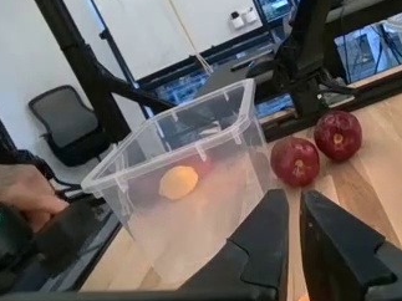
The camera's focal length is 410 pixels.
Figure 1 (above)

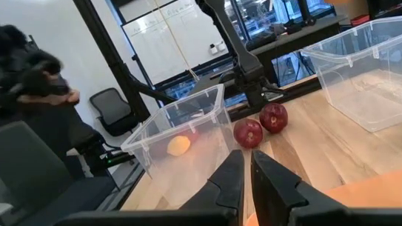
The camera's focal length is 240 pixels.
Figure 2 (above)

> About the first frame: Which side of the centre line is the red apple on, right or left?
right
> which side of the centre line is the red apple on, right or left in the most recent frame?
right
